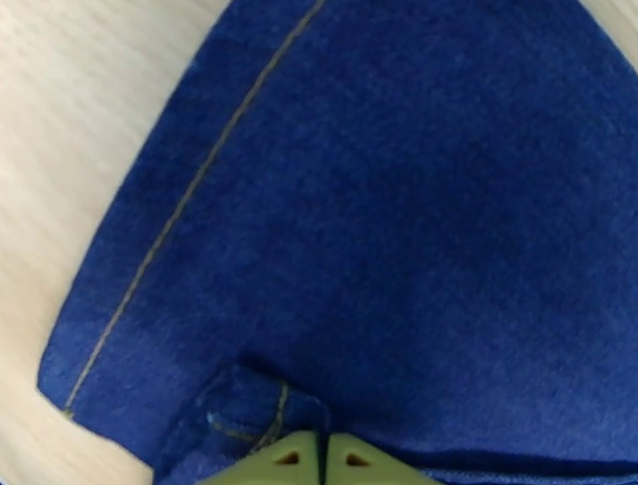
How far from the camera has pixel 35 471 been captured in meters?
0.136

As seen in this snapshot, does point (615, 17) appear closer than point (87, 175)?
Yes

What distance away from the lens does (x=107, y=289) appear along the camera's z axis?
0.308 ft

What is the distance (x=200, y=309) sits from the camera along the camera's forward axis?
9.3 centimetres

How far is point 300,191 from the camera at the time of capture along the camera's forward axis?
0.080 meters

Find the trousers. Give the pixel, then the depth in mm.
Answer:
(436, 231), 80 mm

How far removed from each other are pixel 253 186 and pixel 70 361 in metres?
0.073

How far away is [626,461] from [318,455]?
0.330 ft

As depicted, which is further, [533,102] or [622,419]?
[622,419]

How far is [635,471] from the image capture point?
9.6cm

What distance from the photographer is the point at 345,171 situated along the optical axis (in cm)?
7.8

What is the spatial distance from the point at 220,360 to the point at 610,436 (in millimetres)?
109

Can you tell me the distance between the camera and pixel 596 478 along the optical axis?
3.82 inches

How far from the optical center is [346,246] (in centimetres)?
8.4

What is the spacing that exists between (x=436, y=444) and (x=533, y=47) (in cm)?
9.3

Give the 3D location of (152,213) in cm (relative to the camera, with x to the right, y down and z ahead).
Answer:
(-3.5, -0.6, 8.6)

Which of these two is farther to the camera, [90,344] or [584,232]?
[90,344]

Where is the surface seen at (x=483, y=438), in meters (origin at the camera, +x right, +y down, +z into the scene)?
(0.041, 0.050, 0.096)
